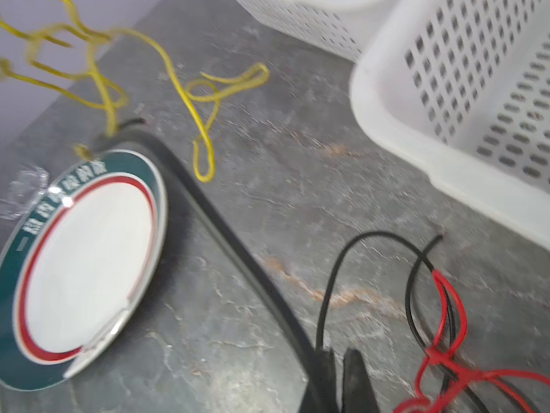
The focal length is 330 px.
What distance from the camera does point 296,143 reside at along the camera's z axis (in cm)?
29.7

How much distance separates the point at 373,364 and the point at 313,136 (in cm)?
17.4

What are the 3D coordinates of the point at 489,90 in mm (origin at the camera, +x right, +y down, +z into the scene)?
(155, -78, 212)

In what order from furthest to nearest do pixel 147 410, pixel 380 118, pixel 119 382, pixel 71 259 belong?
pixel 71 259 > pixel 119 382 > pixel 147 410 > pixel 380 118

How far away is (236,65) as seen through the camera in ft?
1.243

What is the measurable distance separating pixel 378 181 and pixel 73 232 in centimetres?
31.3

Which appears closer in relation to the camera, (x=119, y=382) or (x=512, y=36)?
(x=512, y=36)

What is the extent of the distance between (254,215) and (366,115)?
0.162 m

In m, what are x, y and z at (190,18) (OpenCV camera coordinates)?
(-0.111, -0.242, 0.466)

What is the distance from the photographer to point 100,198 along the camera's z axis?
383mm

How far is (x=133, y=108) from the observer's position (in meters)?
0.439

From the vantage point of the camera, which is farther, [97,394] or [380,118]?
[97,394]

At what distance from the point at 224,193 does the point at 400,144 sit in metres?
0.207

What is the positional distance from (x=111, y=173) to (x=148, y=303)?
144mm

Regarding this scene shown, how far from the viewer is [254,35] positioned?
385 millimetres

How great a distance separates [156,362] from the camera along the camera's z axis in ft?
0.931

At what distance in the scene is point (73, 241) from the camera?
0.378 metres

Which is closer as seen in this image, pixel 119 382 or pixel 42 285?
pixel 119 382

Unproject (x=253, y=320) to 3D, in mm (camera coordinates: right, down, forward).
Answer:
(-13, 77, 256)

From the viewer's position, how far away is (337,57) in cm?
31.2

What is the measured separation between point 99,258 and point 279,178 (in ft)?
0.615

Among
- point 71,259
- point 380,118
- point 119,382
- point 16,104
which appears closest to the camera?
point 380,118

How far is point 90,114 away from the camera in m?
0.482
